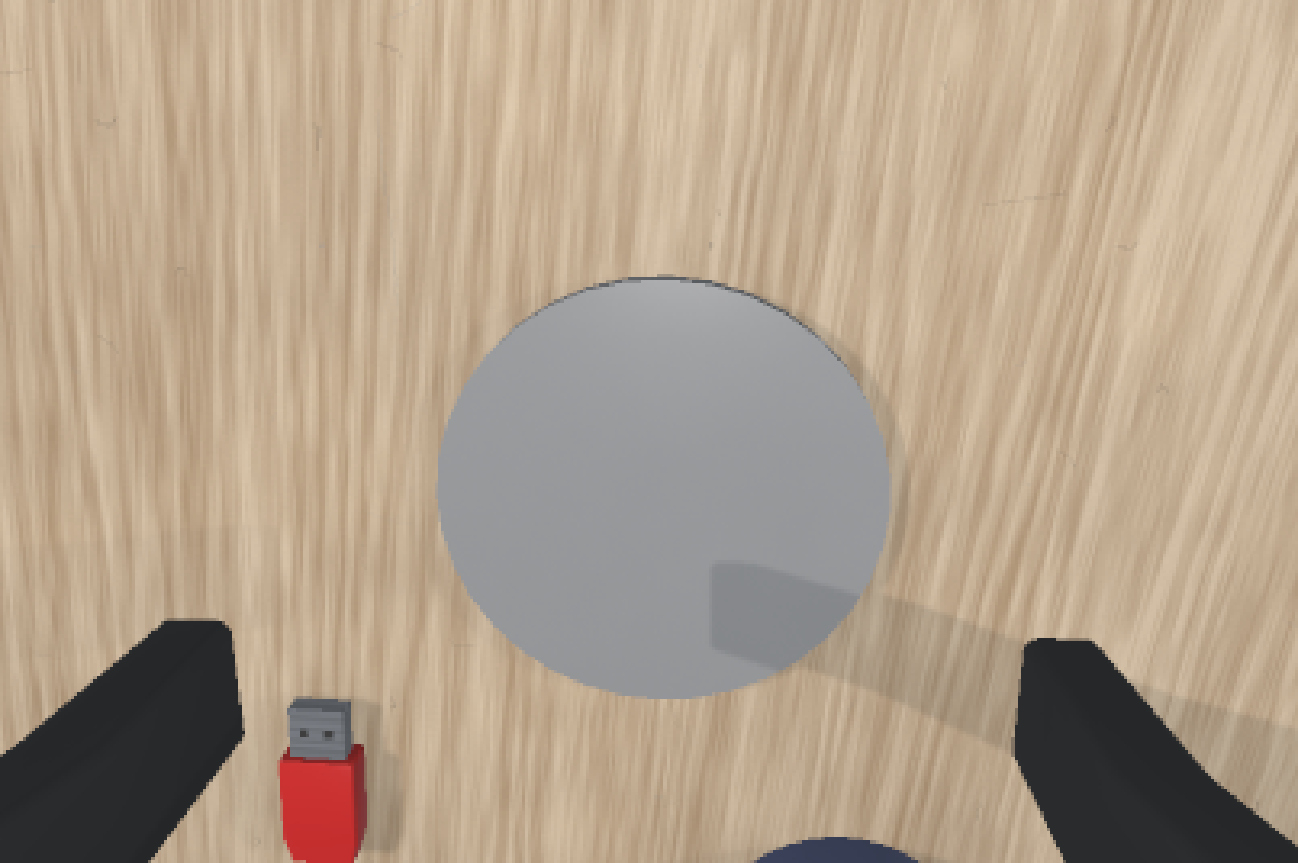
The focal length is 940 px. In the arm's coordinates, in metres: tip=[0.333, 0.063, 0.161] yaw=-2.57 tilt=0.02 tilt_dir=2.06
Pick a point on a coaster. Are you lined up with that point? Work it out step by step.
Coaster: pixel (665, 487)
Spot straight below the gripper: (652, 494)
Gap right in the picture ≈ 0.003 m
Gap up in the picture ≈ 0.001 m
Picture right, in the arm's axes = (cos(yaw), sin(yaw)) = (cos(-2.57), sin(-2.57)) = (-0.841, -0.541)
Picture up, in the arm's axes = (-sin(yaw), cos(yaw)) = (0.541, -0.841)
Move = gap right * picture right + gap up * picture up = 0.003 * (-0.841, -0.541) + 0.001 * (0.541, -0.841) = (-0.002, -0.002) m
Goal = tip + move = (0.333, 0.063) + (-0.002, -0.002) = (0.331, 0.061) m
Distance to move = sqrt((-0.002)^2 + (-0.002)^2) = 0.003 m
Lined up (within 0.02 m)? 0.003 < 0.02, so yes
